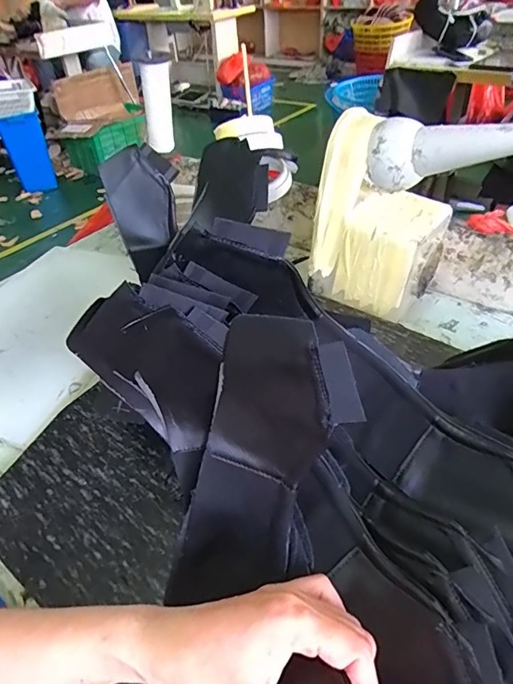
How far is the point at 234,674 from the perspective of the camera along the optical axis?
0.714ft

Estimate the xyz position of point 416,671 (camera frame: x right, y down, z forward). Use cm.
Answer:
(8.9, 18.4, 25.1)

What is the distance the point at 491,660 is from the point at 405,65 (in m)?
1.83

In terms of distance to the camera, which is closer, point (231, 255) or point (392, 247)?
point (231, 255)

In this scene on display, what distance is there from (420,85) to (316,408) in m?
1.73

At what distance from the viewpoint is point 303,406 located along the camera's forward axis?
10.25 inches

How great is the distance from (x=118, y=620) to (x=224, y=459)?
10.6 centimetres

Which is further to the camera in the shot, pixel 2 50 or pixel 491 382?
pixel 2 50

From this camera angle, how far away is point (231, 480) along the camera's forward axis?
11.92 inches

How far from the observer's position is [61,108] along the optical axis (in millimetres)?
2346

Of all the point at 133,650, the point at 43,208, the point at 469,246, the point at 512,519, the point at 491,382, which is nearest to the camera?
the point at 133,650

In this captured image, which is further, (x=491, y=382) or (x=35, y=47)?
(x=35, y=47)

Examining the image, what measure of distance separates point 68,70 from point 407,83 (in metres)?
1.57

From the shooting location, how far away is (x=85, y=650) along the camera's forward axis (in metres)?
0.24

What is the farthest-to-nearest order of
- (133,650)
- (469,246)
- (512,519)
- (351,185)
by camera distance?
(469,246) → (351,185) → (512,519) → (133,650)

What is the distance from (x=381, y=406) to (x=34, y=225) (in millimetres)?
2576

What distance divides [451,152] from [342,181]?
10.3 centimetres

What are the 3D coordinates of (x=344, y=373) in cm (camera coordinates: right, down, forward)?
(4.7, 1.7, 24.1)

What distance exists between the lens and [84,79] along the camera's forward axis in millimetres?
2266

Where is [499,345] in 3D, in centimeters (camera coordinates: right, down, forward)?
(22.0, 0.3, 40.5)

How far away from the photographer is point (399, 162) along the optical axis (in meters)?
0.42

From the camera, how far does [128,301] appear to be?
261 millimetres

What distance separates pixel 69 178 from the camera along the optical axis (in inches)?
102.68
